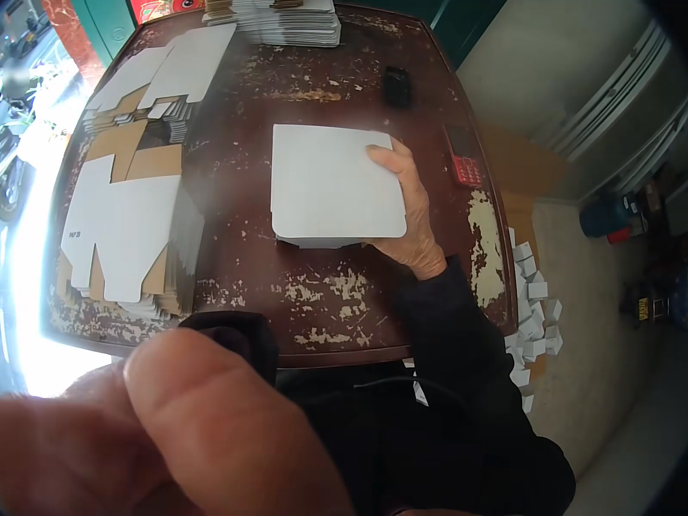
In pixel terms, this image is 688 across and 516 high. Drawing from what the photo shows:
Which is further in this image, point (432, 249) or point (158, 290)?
point (432, 249)

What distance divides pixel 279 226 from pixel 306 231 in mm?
21

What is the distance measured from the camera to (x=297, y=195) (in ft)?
0.665

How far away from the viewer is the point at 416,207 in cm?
24.1

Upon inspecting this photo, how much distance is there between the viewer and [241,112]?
37.5cm

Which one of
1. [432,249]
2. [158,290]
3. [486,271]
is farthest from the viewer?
[486,271]

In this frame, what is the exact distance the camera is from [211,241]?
32.8 cm

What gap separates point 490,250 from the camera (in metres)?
0.418

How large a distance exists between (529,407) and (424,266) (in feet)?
5.232

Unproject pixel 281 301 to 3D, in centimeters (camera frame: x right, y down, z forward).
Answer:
(-8.1, 5.7, 33.5)

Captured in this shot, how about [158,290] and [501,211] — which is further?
[501,211]

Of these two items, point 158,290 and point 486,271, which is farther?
point 486,271

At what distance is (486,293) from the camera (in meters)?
0.399

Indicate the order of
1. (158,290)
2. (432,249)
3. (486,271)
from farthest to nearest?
(486,271) > (432,249) > (158,290)

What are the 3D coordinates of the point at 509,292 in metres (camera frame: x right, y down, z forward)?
(0.295, 0.061, 0.401)

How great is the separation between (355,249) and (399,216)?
0.147 meters

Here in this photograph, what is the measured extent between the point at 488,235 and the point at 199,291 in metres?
0.469

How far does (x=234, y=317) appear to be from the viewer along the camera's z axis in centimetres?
17.5

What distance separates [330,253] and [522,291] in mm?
1198

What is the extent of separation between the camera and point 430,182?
41.9 cm

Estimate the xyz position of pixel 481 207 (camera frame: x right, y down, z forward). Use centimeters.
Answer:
(25.3, -9.1, 43.2)

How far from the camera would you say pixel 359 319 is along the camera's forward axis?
0.352m

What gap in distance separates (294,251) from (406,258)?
15.4 cm
